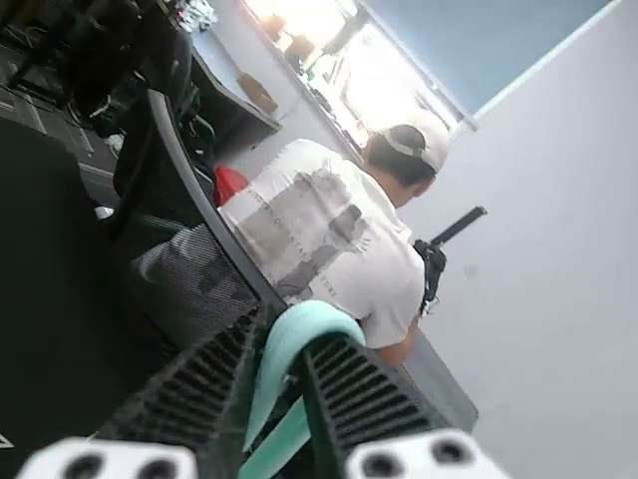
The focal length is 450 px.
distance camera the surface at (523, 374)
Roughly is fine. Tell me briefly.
I'd estimate 1.9 m.
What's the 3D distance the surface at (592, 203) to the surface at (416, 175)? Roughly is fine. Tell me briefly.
Roughly 1.3 m in a straight line.
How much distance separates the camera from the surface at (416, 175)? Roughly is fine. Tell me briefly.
The surface at (416, 175) sits about 0.9 m away.
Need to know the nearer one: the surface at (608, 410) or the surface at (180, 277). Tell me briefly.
That's the surface at (180, 277).
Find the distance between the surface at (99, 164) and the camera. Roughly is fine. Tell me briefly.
Approximately 2.0 m.
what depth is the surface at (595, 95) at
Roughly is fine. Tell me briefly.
1.9 m.
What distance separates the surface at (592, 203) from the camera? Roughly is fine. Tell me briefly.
Looks like 1.8 m.
